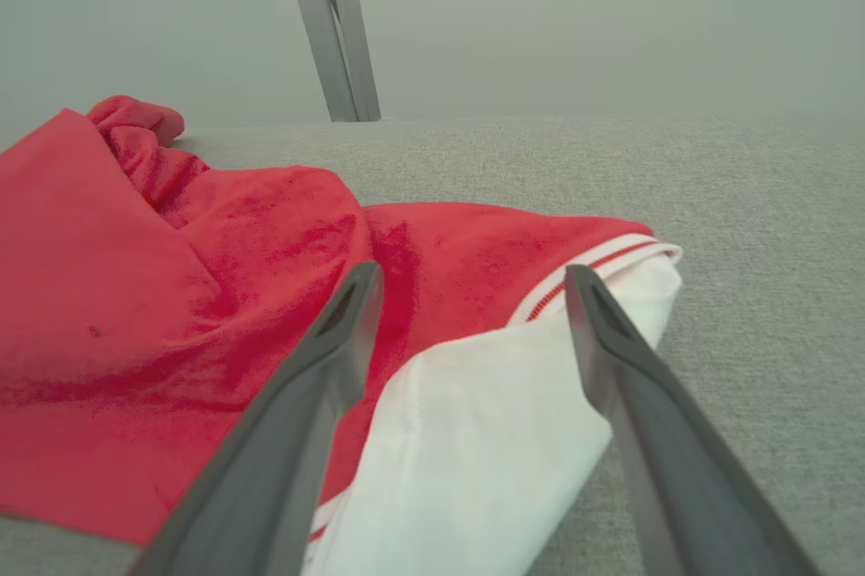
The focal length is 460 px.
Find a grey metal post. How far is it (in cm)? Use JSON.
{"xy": [331, 7], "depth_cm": 58.3}
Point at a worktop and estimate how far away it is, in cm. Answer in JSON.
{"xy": [791, 231], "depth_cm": 22.1}
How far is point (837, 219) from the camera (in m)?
0.228
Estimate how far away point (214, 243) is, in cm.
19.7
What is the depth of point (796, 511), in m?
0.128
